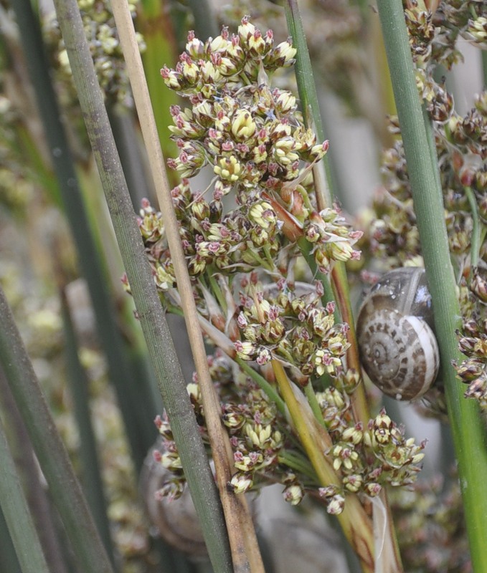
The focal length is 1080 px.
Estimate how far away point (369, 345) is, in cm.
18.3
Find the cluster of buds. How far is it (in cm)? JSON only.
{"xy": [282, 452], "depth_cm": 18.0}
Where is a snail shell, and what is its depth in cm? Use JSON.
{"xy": [399, 334], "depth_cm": 18.1}
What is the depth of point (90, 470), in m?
0.269
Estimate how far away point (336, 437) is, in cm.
18.0
